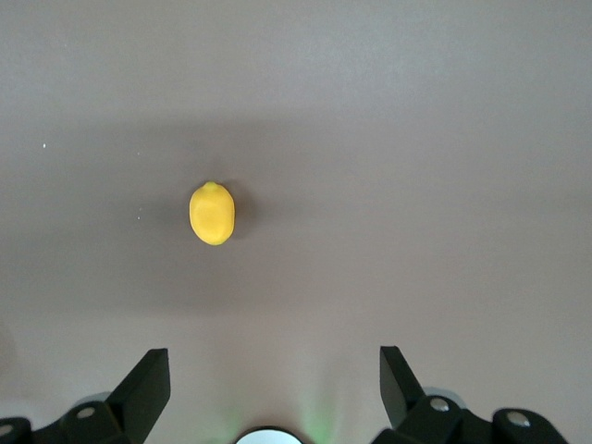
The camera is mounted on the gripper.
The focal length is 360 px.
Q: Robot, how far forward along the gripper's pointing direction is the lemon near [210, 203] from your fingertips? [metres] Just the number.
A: 0.325
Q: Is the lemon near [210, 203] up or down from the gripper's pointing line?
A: up
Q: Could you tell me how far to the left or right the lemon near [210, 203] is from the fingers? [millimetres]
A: 104 to the left
